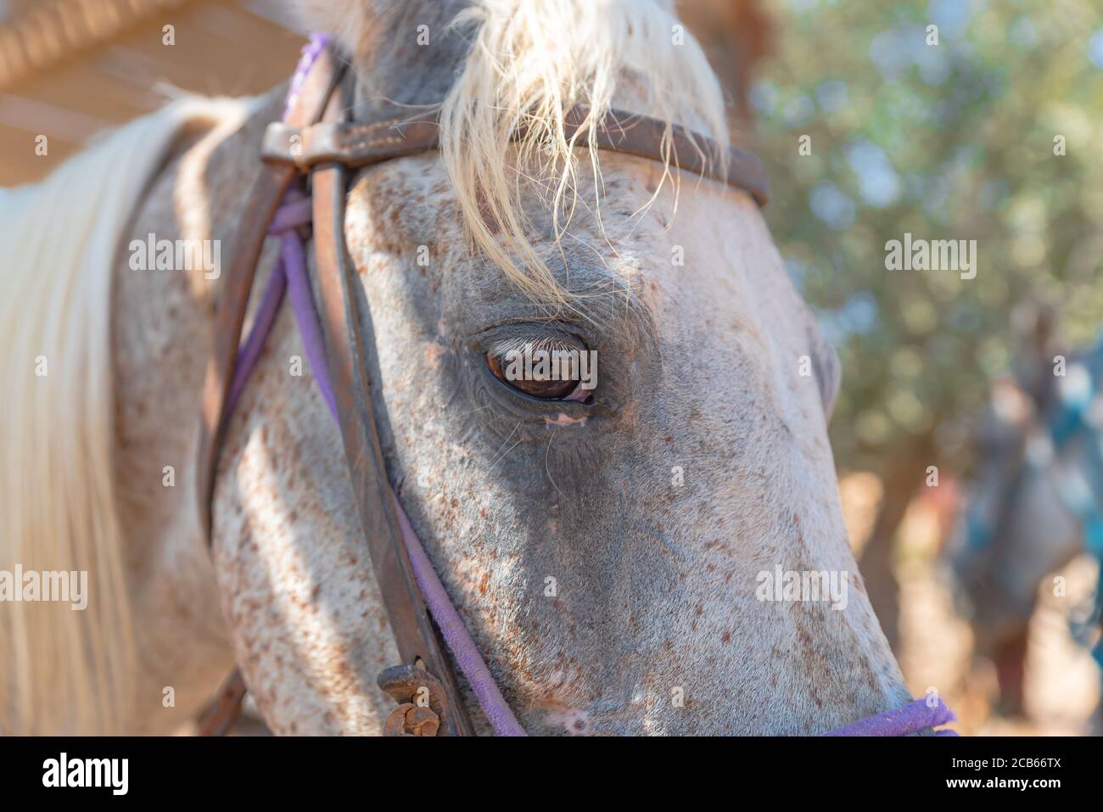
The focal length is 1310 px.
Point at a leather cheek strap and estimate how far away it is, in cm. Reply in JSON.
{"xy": [245, 278], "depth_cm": 59.5}
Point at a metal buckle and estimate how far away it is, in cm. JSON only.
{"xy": [412, 700], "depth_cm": 51.9}
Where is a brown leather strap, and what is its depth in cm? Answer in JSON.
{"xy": [365, 434], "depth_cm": 53.6}
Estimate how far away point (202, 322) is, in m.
0.629
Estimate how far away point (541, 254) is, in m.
0.529
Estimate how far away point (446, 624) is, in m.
0.521
